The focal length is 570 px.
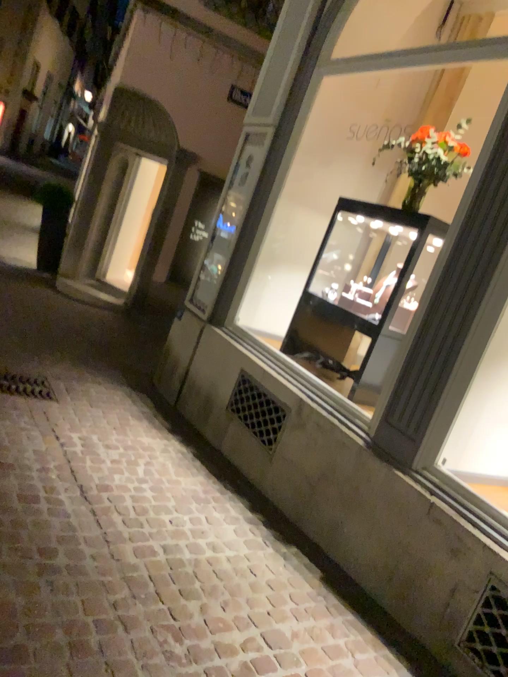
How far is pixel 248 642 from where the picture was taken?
80.9 inches

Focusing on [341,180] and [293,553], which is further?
[341,180]

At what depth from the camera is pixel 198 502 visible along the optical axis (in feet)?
10.0

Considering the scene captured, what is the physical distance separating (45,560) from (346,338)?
291 centimetres

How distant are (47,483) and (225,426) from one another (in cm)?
148

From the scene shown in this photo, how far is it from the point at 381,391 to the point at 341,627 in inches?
50.8

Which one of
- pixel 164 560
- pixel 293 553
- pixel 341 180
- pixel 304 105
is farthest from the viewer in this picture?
pixel 341 180

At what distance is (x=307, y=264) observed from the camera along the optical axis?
14.8ft

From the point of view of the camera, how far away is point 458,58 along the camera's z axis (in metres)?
2.92

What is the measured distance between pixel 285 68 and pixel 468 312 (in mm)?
2723

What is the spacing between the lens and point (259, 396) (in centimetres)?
373

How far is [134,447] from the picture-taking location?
3.57 meters

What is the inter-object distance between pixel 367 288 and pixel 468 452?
1.98 metres

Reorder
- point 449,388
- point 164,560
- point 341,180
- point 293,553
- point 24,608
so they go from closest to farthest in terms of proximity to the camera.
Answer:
point 24,608 < point 164,560 < point 449,388 < point 293,553 < point 341,180

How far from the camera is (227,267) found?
4500 mm

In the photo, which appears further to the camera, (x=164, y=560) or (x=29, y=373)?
(x=29, y=373)

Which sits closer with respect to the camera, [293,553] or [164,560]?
[164,560]

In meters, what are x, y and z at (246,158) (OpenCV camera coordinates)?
(-0.06, -1.38, 4.53)

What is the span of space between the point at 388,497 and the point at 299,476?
2.19 ft

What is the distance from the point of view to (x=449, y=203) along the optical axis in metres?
4.74

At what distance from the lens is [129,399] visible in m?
4.45

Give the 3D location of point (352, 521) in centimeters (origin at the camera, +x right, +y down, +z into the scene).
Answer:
(49, 94, 280)

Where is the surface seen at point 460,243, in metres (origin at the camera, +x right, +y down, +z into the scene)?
(0.99, -0.42, 2.71)
